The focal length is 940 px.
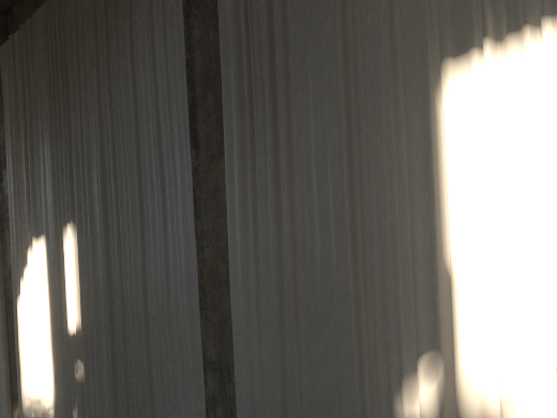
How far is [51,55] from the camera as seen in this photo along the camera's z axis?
18.3 metres

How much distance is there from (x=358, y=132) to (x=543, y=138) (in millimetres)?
2551

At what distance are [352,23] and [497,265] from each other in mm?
3525

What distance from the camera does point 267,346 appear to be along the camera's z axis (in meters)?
12.0

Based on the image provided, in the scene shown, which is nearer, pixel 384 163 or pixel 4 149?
pixel 384 163

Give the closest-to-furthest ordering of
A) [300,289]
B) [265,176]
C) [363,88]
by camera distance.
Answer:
[363,88], [300,289], [265,176]

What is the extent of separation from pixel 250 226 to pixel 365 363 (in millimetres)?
2844

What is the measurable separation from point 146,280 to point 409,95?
20.6 feet

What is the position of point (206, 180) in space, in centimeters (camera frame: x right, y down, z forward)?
(-104, -39, 1382)

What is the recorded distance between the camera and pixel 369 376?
33.9ft

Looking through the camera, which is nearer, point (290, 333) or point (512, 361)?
point (512, 361)

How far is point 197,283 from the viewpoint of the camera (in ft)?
44.7

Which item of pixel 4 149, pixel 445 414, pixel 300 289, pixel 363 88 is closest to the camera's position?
pixel 445 414

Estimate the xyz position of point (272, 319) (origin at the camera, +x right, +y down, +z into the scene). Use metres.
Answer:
(-0.07, 1.40, 12.00)

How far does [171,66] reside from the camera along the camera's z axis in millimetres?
14415

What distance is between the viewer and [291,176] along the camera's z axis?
38.7ft

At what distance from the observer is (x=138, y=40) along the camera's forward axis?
50.6 ft

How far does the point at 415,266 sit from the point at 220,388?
4.51 metres

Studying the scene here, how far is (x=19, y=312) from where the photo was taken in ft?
64.0

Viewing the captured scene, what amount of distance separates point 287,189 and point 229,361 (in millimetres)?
2787

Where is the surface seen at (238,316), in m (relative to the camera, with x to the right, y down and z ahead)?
(-0.54, 1.43, 12.63)

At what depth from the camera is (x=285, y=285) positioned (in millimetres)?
11867
